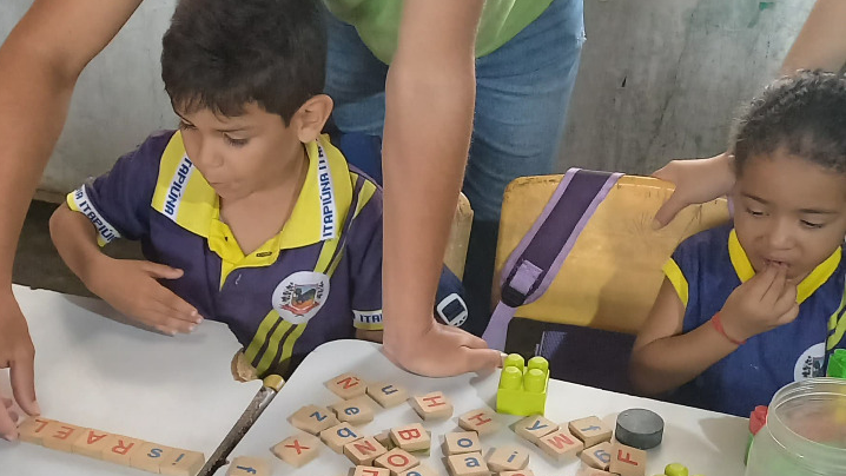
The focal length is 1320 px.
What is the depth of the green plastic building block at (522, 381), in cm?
137.4
